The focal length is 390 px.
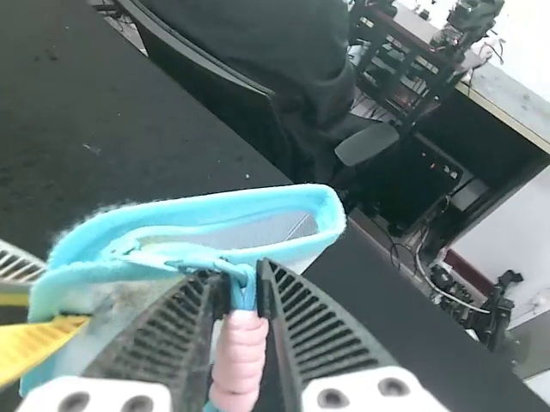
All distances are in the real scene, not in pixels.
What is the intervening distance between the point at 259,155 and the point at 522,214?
1065 millimetres

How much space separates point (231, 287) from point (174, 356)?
0.045 meters

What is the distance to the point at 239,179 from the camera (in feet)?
1.566

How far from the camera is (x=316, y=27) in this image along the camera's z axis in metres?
0.649

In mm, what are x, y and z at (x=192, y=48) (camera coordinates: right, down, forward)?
(-128, -251, 634)

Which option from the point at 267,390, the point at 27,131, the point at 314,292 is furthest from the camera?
the point at 27,131

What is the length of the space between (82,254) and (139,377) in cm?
9.2

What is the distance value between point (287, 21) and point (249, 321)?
0.592 metres

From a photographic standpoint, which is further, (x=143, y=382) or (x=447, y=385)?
(x=447, y=385)

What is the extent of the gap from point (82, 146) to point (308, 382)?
41.7cm

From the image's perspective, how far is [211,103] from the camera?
2.184 feet

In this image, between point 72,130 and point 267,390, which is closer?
point 267,390

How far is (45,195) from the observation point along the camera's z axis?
0.371 meters

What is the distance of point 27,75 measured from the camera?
46.5 cm

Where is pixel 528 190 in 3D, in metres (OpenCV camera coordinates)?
(0.783, -0.037, 1.184)

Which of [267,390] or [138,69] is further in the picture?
[138,69]

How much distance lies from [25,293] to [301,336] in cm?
14.7

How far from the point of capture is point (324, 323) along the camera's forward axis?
98mm

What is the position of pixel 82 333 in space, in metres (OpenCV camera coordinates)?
(-0.077, 0.053, 0.160)

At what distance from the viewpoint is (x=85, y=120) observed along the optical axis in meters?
0.451

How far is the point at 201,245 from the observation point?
0.520ft

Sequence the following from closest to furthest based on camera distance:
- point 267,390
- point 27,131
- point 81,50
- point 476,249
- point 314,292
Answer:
1. point 314,292
2. point 267,390
3. point 27,131
4. point 81,50
5. point 476,249

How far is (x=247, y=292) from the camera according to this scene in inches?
5.15
